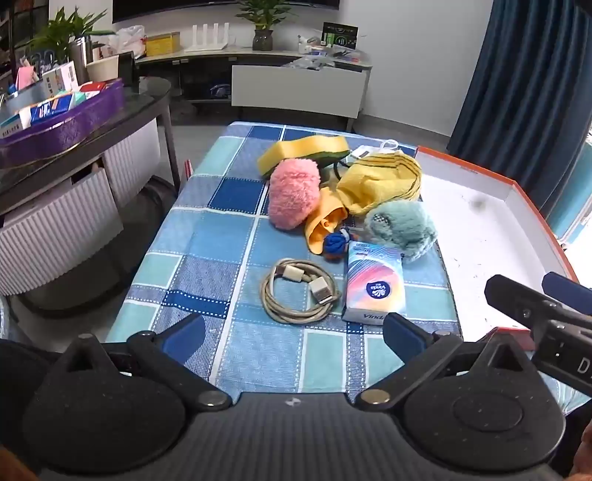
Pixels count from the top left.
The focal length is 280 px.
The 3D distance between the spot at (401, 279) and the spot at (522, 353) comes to 0.17 m.
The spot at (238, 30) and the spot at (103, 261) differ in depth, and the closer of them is the spot at (103, 261).
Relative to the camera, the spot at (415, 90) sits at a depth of 1.40 m.
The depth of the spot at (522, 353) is 0.07 m.
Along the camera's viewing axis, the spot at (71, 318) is 0.56 m out.
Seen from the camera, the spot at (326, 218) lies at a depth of 0.28 m.
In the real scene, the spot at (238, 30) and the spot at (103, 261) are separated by 1.39 m, point to point.
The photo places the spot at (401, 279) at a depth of 0.23 m.
